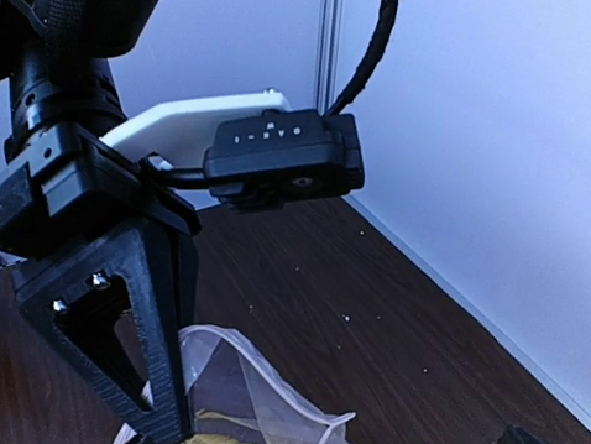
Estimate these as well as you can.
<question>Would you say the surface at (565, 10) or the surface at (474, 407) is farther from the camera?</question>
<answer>the surface at (474, 407)</answer>
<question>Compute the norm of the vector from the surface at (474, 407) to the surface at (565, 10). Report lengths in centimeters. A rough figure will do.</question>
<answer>51 centimetres</answer>
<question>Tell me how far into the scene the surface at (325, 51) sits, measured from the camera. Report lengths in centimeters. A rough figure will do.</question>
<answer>80 centimetres</answer>
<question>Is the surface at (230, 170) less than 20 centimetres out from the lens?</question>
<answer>yes</answer>
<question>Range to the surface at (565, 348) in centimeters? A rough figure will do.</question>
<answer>48 centimetres</answer>
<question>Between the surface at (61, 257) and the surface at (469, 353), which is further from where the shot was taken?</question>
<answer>the surface at (469, 353)</answer>
